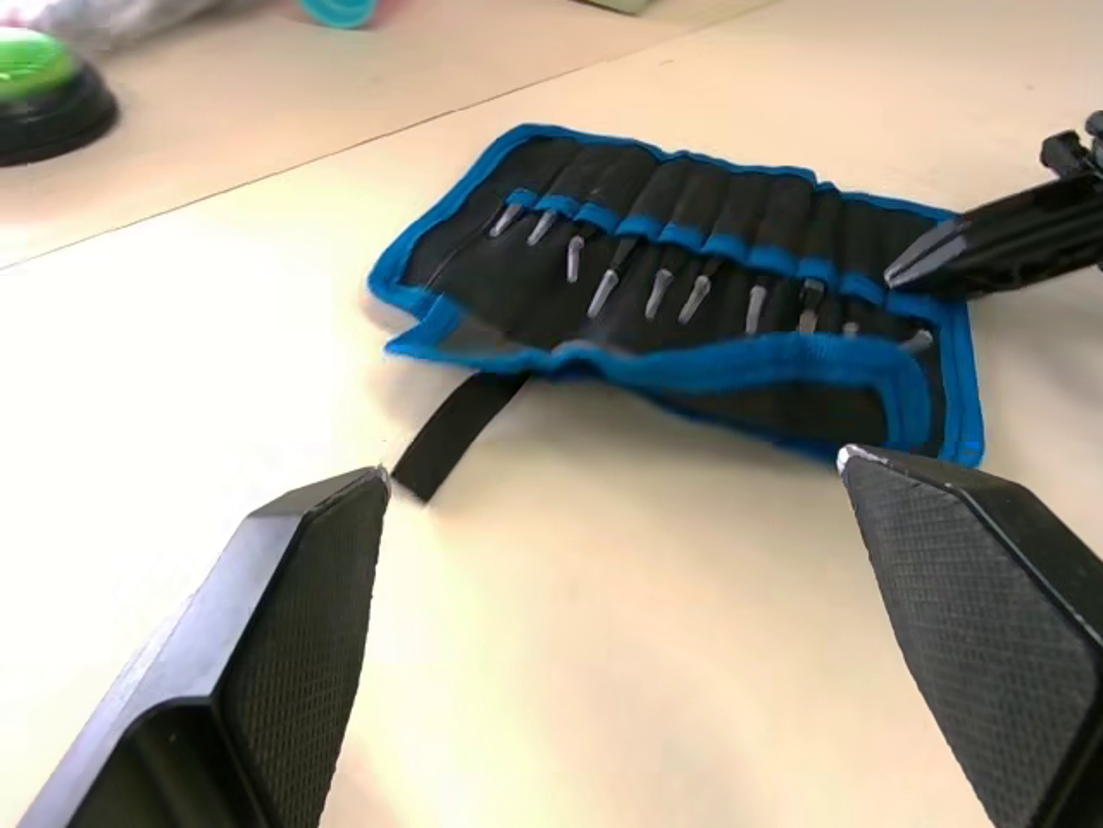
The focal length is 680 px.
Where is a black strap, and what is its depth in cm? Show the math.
Location: (461, 418)
Opposite edges: (438, 408), (475, 438)
Size in pixels = √((475 − 438)² + (438 − 408)²) = 48 px
True size ≈ 1.5 cm
Depth = focal length × true size / size in pixels = 680 × 1.5 / 48 = 21.2 cm
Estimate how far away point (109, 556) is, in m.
0.179
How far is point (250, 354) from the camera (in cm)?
23.1
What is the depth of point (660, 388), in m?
0.207
